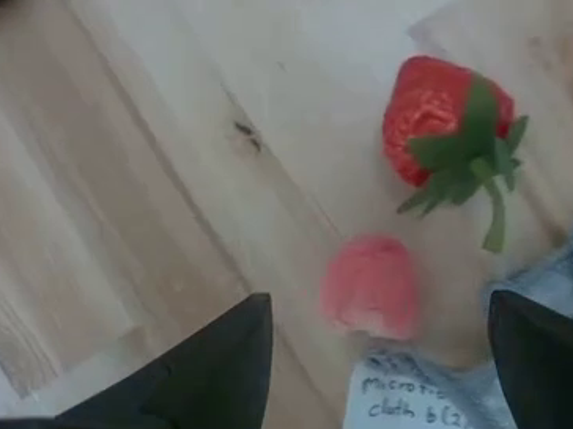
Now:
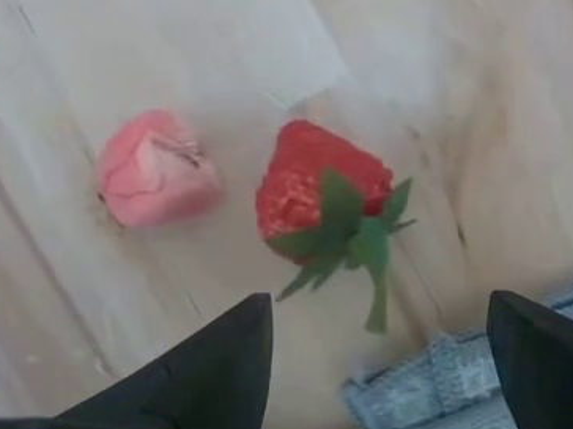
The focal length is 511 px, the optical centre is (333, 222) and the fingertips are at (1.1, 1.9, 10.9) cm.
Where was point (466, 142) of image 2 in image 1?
out of view
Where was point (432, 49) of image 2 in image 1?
out of view
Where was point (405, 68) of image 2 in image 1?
out of view
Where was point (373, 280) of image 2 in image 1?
[491, 198]
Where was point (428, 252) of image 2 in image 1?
[554, 151]
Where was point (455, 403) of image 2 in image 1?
out of view
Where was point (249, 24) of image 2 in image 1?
out of view
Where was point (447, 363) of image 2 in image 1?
out of view
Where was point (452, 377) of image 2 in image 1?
out of view
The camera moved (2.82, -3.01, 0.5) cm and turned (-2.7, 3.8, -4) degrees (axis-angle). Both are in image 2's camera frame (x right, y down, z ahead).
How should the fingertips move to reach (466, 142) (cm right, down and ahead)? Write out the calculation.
Same point in image 1: out of view, so can't triangulate
Depth ≈ 13.8 cm
Right of the camera = (x − centre x) × depth / focal length = (466 − 333) × 13.8 / 511 = 3.6 cm
Down from the camera = (y − centre y) × depth / focal length = (142 − 222) × 13.8 / 511 = -2.2 cm
Offset = (right, down, depth) − fingertips = (3.6, -2.2, 13.8) − (1.1, 1.9, 10.9) = (2.5, -4.1, 2.9) cm
Would closing now pinch that exact spot? no
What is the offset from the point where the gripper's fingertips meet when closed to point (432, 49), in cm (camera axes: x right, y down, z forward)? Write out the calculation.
Same point in image 1: out of view, so can't triangulate
Depth ≈ 13.6 cm
Right of the camera = (x − centre x) × depth / focal length = (432 − 333) × 13.6 / 511 = 2.6 cm
Down from the camera = (y − centre y) × depth / focal length = (49 − 222) × 13.6 / 511 = -4.6 cm
Offset = (right, down, depth) − fingertips = (2.6, -4.6, 13.6) − (1.1, 1.9, 10.9) = (1.5, -6.5, 2.7) cm
Would closing now pinch that exact spot? no
